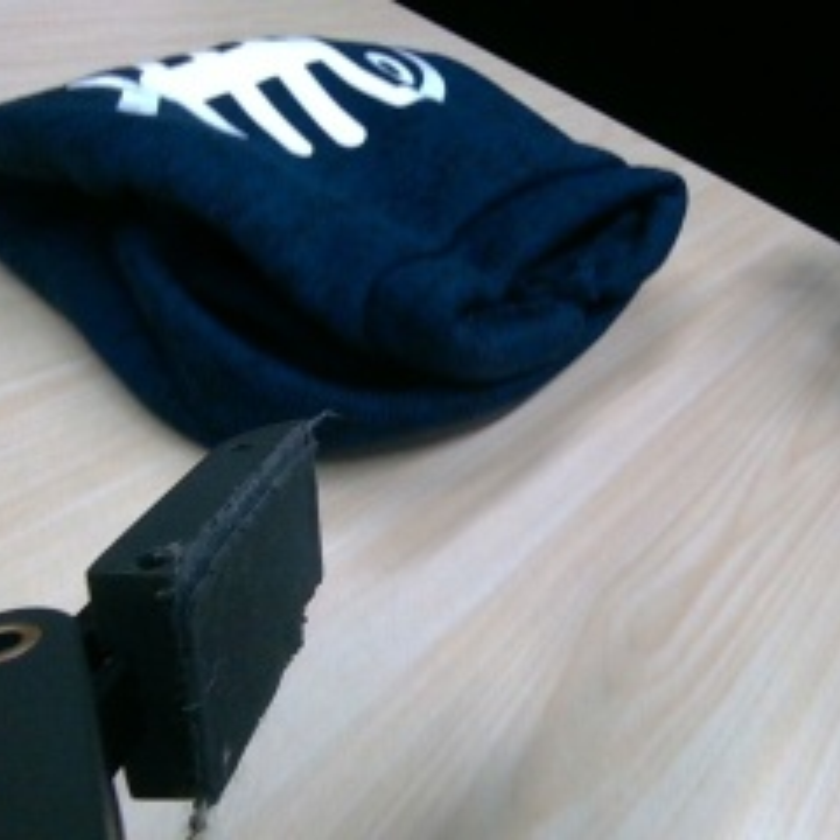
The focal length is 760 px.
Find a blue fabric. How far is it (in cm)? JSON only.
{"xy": [316, 232], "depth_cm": 18.7}
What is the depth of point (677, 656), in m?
0.185
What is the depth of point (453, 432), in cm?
22.1
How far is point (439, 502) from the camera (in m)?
0.200
